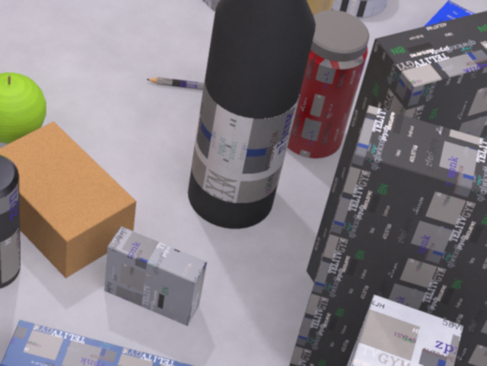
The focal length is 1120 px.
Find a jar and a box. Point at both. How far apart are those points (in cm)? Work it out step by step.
Jar: pixel (329, 84), depth ≈ 109.9 cm
Box: pixel (154, 275), depth ≈ 98.9 cm
Gap across the image ≈ 24.1 cm
Depth gap = 109.9 − 98.9 = 11.0 cm
Straight-line distance = √(gap across the image² + depth gap²) = √(24.1² + 11.0²) = 26.5 cm
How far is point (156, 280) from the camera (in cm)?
99.3
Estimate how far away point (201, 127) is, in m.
1.043
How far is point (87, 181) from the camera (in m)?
1.048
